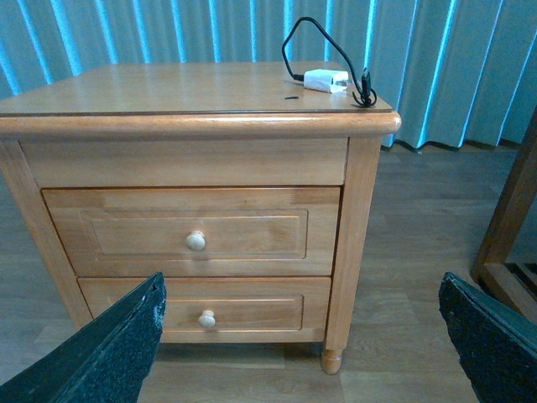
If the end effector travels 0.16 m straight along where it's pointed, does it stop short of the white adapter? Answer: yes
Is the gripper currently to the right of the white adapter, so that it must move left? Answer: no
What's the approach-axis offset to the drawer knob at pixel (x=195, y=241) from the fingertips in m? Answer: 0.275 m
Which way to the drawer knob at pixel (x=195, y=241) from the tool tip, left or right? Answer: left
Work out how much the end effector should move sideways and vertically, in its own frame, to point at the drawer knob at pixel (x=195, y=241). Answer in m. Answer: 0.104 m to the left, then 0.187 m down
